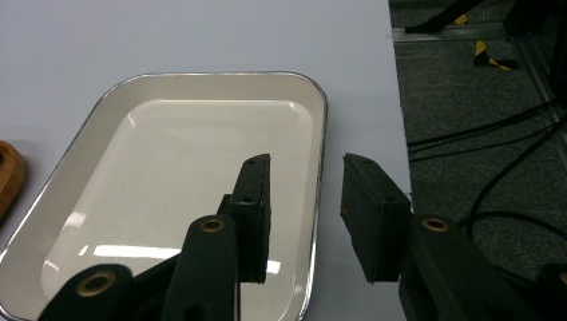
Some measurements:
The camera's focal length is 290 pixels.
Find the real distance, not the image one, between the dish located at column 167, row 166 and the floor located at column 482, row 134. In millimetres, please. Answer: Approximately 927 mm.
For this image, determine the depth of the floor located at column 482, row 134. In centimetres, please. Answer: Depth: 83.4 cm.
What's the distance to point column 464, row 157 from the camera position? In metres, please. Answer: Depth: 0.807 m.
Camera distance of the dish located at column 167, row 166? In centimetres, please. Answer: 17.5 cm.
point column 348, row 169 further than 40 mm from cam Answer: Yep
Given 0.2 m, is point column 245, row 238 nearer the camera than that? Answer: Yep
